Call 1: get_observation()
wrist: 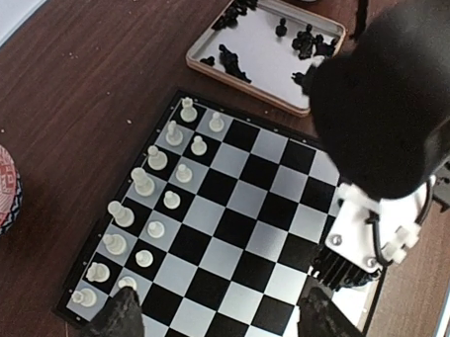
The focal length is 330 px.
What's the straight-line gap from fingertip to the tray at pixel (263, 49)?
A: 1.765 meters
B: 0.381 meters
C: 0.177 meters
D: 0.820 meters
B
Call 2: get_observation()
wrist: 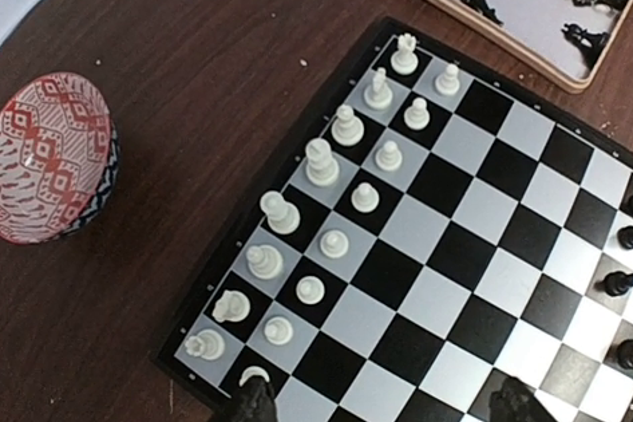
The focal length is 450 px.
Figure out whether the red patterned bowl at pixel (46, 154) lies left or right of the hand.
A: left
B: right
A
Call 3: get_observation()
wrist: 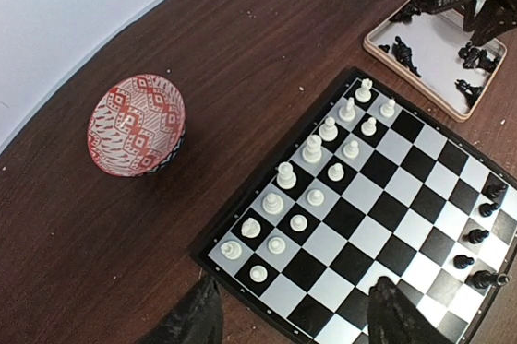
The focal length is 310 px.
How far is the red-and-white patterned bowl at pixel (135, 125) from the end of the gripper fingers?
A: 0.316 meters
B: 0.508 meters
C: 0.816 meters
A
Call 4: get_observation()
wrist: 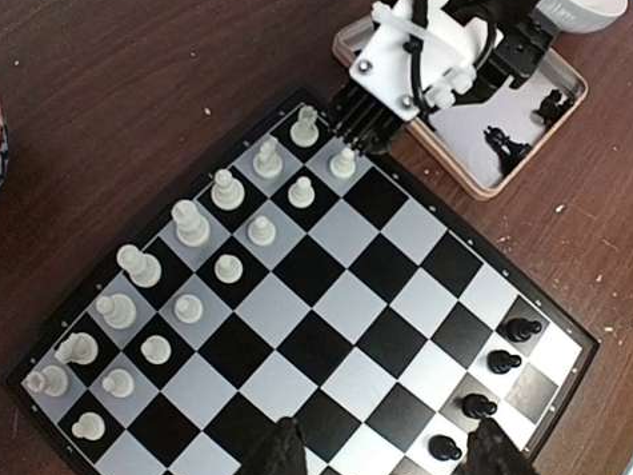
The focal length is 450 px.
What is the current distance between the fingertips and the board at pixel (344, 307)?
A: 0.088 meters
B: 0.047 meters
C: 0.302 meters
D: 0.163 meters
D
